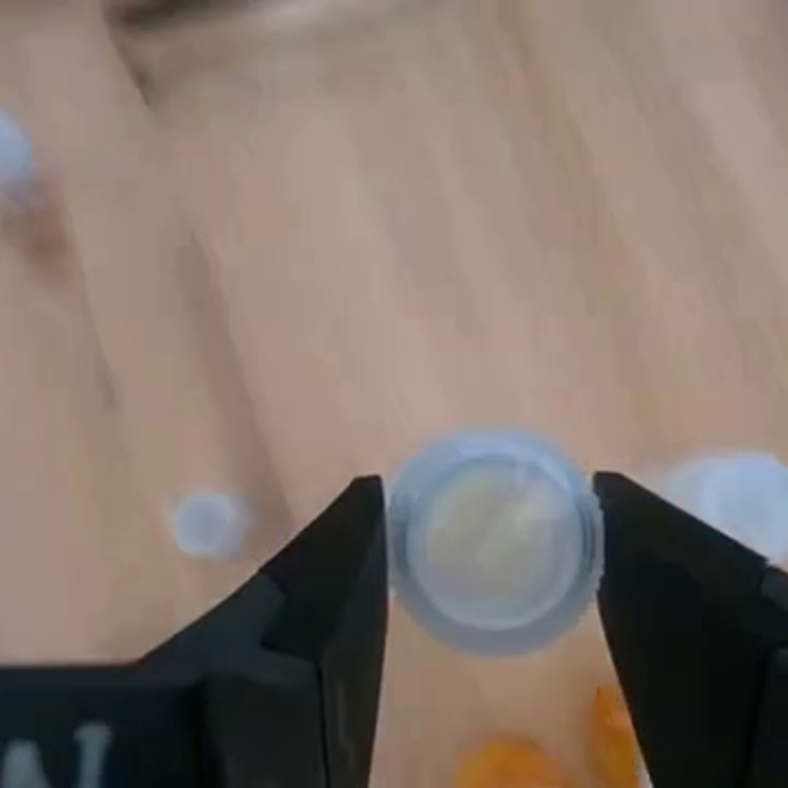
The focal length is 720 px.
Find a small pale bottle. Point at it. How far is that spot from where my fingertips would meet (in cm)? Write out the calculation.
Where the fingertips would meet: pixel (487, 517), depth ≈ 10.9 cm
Small pale bottle: pixel (491, 540), depth ≈ 9.6 cm
Forward = object depth - fingertip depth = 9.6 - 10.9 = -1.3 cm
Right of the fingertips ≈ -0.1 cm
Down from the fingertips ≈ 0.1 cm
Distance = √(forward² + right² + down²) = √((-1.3)² + (-0.1)² + 0.1²) = 1.3 cm
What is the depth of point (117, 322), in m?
0.390
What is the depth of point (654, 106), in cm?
26.6
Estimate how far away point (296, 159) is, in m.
0.255
